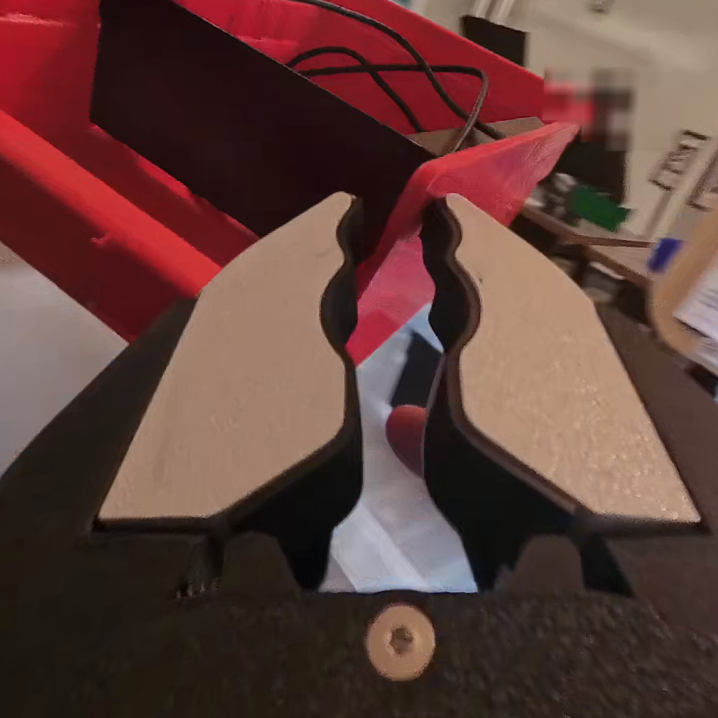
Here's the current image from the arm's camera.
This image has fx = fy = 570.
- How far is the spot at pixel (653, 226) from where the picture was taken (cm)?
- 273.7 cm from the camera.
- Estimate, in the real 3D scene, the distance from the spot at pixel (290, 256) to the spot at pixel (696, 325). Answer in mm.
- Roughly 512 mm.
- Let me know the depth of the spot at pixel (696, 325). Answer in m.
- It's about 0.503 m away.
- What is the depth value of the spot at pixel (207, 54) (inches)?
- I'd say 8.2 in.
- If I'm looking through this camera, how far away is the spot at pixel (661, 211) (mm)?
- The depth is 2690 mm.
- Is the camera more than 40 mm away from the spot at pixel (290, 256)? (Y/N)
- Y
